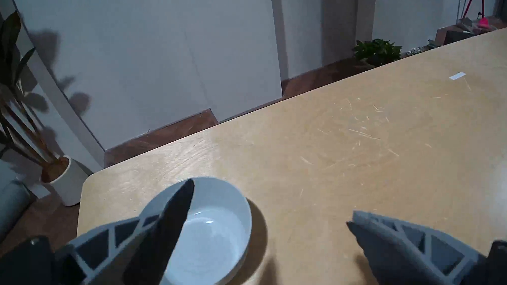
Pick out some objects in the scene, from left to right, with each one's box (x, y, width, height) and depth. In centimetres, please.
1. white plant pot: [46, 155, 42, 51], 119.9 cm
2. small green plant: [353, 39, 48, 28], 160.3 cm

